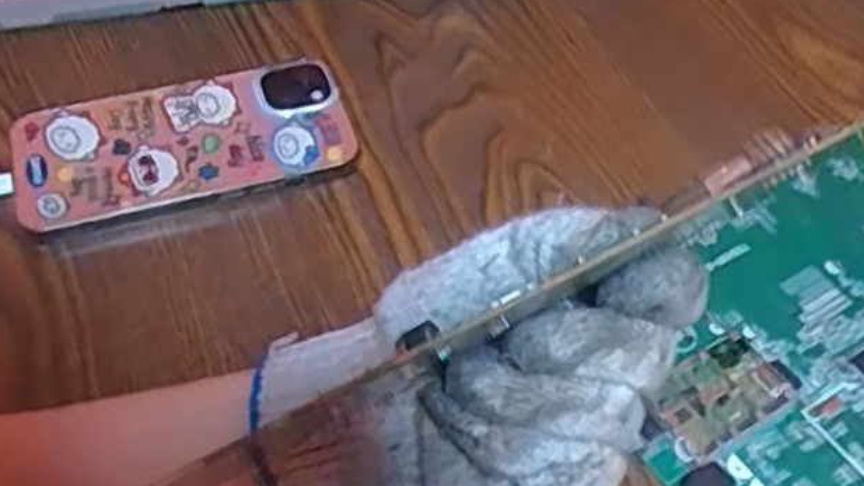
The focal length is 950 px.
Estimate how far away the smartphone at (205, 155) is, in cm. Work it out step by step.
Opposite edges: (12, 177), (346, 110)
True size across the line of sight ≈ 15.5 cm
Apparent size = √((346 - 12)² + (177 - 110)²) = 341 px
Depth = focal length × true size / apparent size = 950 × 15.5 / 341 = 43.2 cm
